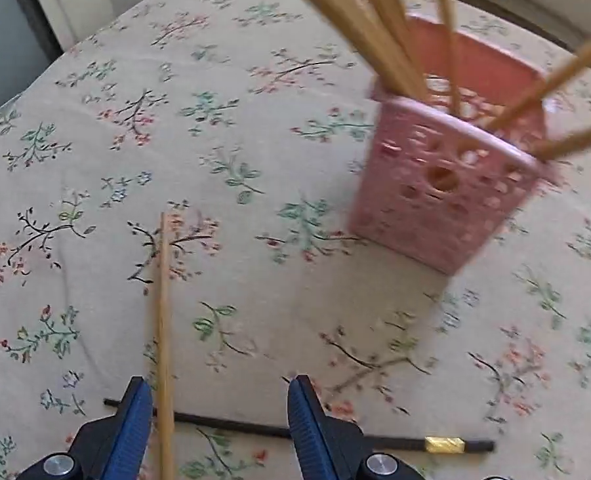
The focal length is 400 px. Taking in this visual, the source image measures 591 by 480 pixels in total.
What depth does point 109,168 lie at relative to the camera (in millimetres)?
246

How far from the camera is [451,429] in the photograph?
18.5 cm

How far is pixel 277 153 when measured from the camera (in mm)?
255

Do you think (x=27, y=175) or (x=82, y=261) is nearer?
(x=82, y=261)

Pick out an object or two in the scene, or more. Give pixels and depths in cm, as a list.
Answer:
- black chopstick (227, 425): 17.9 cm
- loose wooden chopstick (166, 416): 17.8 cm
- holder (444, 171): 15.0 cm

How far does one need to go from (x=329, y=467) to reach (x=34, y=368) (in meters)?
0.188

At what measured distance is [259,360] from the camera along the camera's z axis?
0.196 m

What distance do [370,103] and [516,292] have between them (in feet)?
0.526

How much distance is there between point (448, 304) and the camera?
0.709ft

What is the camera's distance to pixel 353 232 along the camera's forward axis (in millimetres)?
221

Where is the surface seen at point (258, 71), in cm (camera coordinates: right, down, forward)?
(-2.4, -13.0, 29.2)

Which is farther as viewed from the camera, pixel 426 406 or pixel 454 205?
pixel 426 406

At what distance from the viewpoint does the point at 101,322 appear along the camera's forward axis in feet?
0.651

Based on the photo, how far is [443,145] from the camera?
138mm

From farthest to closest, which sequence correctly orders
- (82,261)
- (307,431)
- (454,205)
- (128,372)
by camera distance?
(82,261), (128,372), (454,205), (307,431)

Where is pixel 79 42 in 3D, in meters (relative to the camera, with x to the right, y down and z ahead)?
(-0.201, -0.206, 0.326)

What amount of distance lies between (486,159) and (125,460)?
144mm

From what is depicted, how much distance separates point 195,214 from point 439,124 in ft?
0.494
